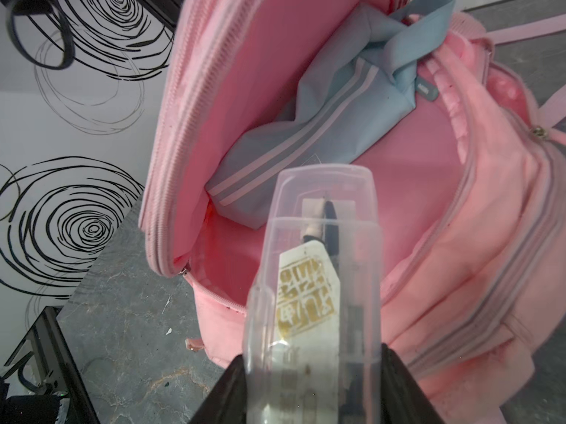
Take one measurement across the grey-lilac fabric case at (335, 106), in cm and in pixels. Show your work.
Real size ≈ 7.4 cm
Edges: (302, 76), (375, 141)
Size in the image = √((375 − 302)² + (141 − 76)²) = 98 px
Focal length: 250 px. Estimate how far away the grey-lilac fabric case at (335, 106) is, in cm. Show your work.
Distance from the camera = focal length × real size / size in the image = 250 × 7.4 / 98 = 18.9 cm
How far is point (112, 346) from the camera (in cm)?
40.3
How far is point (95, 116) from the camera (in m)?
0.583
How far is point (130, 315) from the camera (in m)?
0.415
